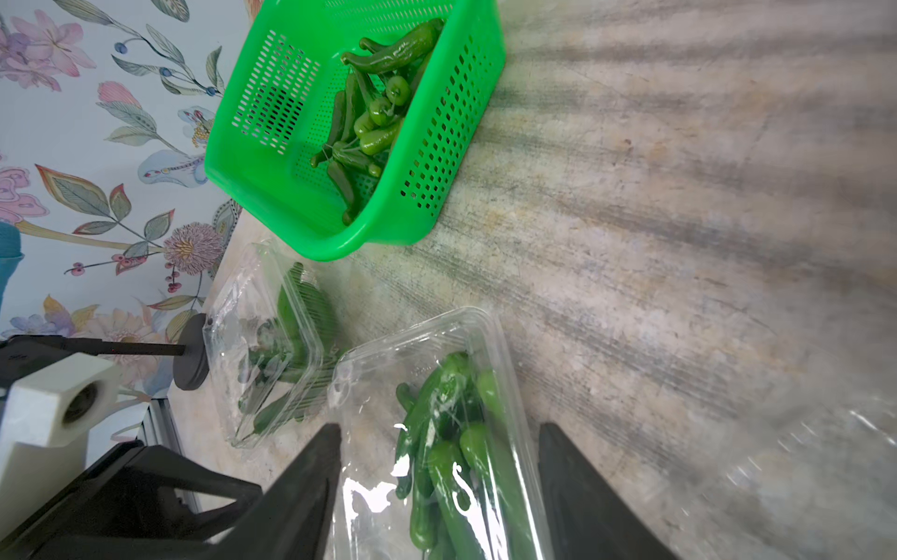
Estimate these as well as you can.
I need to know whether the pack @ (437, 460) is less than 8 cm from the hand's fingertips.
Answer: No
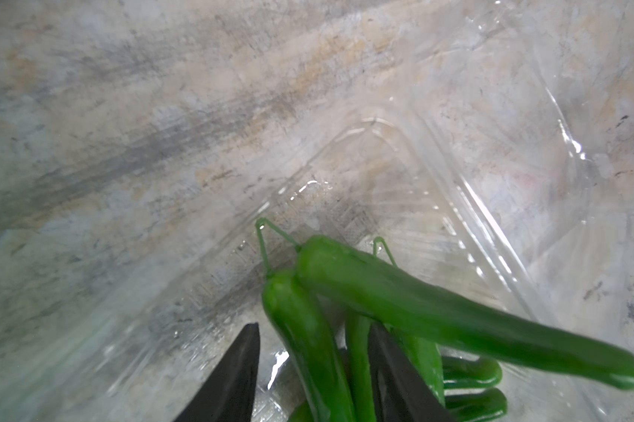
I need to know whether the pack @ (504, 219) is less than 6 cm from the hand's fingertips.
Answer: No
